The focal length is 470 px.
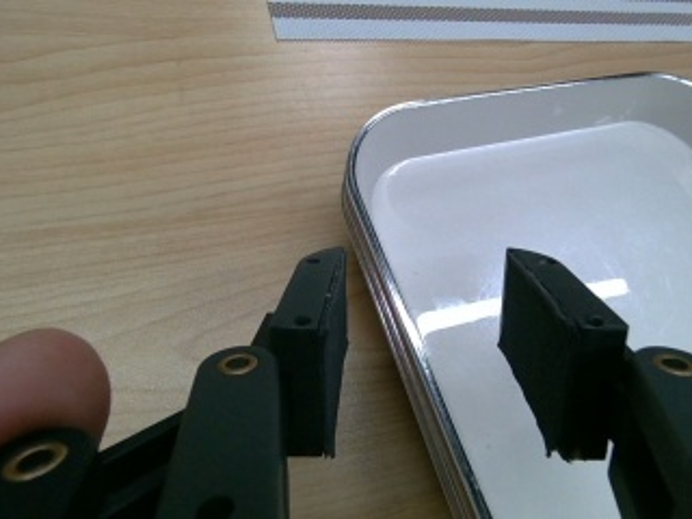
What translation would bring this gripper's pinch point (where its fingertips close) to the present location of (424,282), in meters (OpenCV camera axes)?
(0.005, -0.001, 0.027)

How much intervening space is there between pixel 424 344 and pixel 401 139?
0.229ft

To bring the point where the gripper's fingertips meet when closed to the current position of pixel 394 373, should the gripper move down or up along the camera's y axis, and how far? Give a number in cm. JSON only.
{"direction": "down", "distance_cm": 2.5}

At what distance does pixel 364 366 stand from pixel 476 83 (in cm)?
13.9

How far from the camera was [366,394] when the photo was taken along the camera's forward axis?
129mm

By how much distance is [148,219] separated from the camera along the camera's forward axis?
14.8 centimetres

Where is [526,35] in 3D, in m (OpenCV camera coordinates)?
(0.090, -0.112, 0.227)

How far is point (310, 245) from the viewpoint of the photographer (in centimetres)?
15.0

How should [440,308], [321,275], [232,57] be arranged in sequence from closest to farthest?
[321,275], [440,308], [232,57]

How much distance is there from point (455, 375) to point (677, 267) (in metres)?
0.101

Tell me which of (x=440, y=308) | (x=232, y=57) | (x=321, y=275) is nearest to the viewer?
(x=321, y=275)

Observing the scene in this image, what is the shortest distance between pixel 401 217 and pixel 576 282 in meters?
0.080

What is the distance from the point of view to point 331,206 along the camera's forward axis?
0.159 m

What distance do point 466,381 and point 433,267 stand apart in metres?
0.038

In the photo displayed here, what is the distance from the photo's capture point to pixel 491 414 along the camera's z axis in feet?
0.380

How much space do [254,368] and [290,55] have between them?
0.162m

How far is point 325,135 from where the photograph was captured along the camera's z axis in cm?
17.5

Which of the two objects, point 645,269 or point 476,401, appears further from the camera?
point 645,269

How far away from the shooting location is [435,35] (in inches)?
8.48

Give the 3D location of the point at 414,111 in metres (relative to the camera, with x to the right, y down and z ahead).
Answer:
(0.021, -0.046, 0.143)

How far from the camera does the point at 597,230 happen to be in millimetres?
161

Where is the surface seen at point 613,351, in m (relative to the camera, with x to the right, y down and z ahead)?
(0.039, 0.014, 0.066)

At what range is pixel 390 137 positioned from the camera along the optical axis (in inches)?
5.96

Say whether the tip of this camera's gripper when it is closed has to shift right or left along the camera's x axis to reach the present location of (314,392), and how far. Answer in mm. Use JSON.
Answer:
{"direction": "left", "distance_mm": 24}

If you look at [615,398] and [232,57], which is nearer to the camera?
[615,398]

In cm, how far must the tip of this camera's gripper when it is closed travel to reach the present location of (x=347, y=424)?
4.2

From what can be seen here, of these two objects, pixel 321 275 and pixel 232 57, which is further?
pixel 232 57
